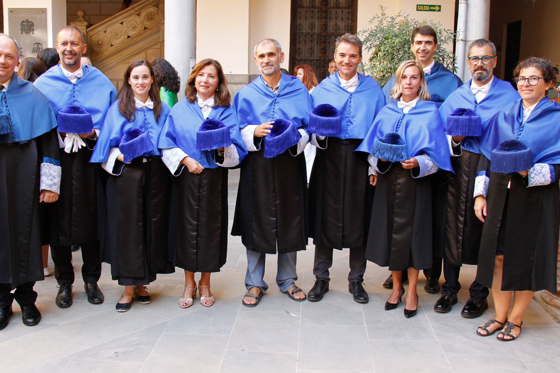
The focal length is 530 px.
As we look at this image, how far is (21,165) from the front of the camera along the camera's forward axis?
3484 mm

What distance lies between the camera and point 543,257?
3.48 m

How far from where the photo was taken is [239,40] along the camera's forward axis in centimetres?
953

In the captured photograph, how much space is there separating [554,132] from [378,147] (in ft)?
3.53

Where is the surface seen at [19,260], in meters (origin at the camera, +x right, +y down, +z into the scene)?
(-1.77, 0.50, 3.54)

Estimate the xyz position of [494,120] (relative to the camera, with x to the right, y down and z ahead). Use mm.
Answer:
(1440, -442, 3629)

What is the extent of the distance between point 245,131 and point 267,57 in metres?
0.55

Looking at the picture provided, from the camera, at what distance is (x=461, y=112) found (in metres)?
3.68

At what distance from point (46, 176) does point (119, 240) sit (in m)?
0.68

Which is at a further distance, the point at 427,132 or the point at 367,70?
the point at 367,70

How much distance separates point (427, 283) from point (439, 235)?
2.18 feet

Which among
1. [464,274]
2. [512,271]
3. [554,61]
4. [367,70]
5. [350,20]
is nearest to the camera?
[512,271]

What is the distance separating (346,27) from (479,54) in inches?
263

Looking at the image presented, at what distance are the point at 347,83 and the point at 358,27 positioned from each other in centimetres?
639

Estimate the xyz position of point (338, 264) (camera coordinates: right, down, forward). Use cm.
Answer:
(57, 77, 530)

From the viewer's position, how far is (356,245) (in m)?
4.11

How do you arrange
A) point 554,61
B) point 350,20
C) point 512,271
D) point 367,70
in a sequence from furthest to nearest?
point 554,61, point 350,20, point 367,70, point 512,271

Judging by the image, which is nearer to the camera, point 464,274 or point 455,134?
point 455,134

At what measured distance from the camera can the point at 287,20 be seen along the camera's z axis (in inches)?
391

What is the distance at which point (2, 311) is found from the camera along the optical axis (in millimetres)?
3663

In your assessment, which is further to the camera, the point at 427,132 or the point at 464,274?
the point at 464,274

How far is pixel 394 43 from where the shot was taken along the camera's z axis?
5.74 m

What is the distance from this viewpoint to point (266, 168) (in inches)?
155
